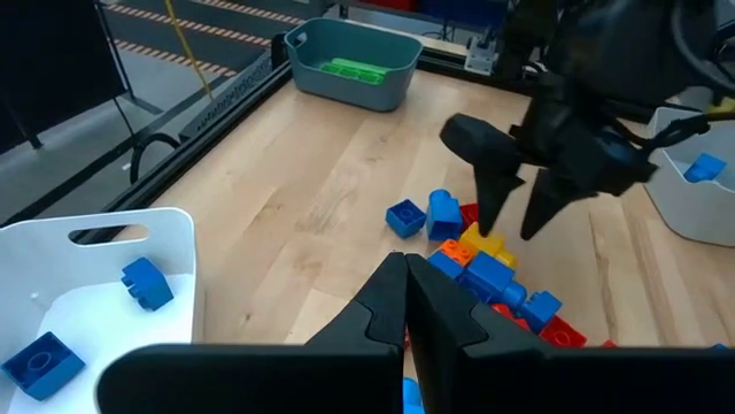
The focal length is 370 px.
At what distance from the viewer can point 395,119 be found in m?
0.573

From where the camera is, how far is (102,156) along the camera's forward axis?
1.693 m

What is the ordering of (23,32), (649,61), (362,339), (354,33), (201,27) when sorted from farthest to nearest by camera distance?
(201,27)
(23,32)
(354,33)
(649,61)
(362,339)

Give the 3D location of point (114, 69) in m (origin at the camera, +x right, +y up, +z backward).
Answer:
(-1.329, 0.733, -1.908)

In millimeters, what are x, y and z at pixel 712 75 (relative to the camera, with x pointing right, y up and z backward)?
(186, 74, -201)

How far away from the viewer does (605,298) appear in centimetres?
37.9

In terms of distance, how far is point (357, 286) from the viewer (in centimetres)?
35.6

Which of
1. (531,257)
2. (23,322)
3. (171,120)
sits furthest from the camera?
(171,120)

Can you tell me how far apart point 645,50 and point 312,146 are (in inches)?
14.72

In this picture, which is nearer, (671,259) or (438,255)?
(438,255)

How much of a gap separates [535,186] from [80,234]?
1.456ft

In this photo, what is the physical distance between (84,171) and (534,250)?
1888 mm

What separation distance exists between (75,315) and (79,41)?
1.996 m

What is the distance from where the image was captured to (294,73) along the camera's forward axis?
57.7cm

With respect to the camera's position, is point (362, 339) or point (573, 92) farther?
point (573, 92)

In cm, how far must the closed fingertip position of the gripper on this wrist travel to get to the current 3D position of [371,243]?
28.7

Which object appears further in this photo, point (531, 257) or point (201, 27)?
point (201, 27)

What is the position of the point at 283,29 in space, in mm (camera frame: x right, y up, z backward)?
(-652, 1356, -2763)

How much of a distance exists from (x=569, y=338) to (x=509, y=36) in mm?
552

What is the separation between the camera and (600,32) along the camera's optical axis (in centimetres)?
22.6

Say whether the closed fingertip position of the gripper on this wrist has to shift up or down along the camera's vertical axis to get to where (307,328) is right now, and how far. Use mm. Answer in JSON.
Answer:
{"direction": "down", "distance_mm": 82}

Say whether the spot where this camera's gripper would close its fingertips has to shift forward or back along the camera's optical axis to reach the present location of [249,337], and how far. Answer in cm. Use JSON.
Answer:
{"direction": "forward", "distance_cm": 20.0}

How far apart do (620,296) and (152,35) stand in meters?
3.090

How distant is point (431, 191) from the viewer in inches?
18.31

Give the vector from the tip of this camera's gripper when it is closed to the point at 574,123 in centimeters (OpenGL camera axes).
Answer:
(14.9, 8.7, -17.8)

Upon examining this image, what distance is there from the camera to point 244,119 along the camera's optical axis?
52.9 cm

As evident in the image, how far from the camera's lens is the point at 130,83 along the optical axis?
2.102 metres
